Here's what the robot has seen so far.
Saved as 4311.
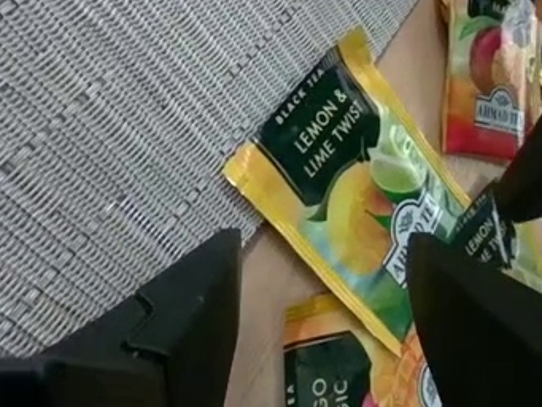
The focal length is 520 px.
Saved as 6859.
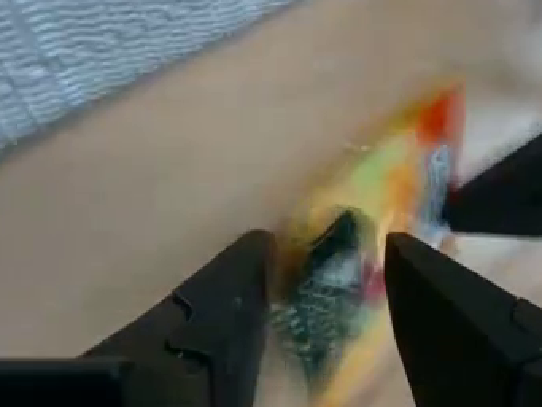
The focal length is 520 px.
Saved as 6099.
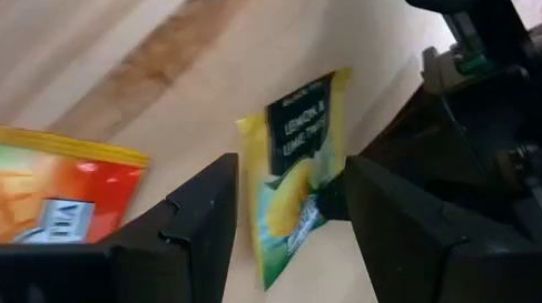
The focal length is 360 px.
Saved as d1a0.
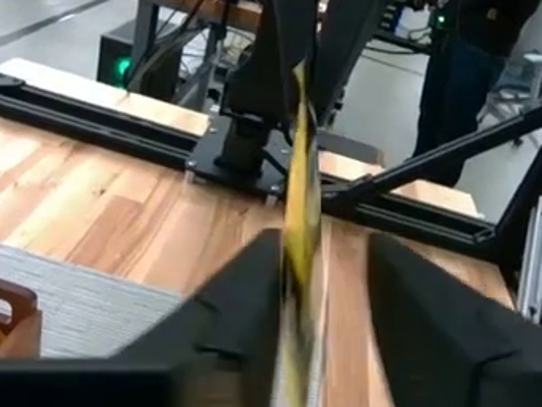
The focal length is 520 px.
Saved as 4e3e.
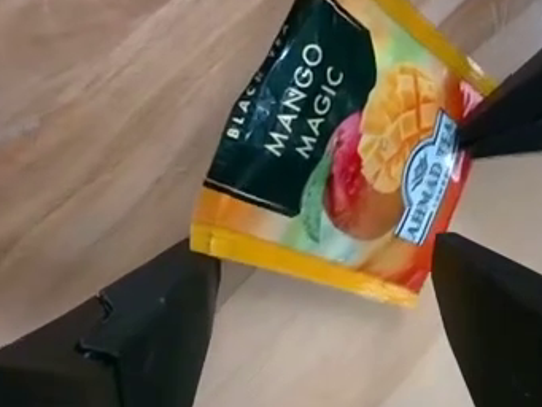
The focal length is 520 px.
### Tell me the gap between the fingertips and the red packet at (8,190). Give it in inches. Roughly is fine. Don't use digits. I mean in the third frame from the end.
Three inches

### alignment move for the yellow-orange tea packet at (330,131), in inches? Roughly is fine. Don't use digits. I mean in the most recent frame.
Zero inches left, one inch up

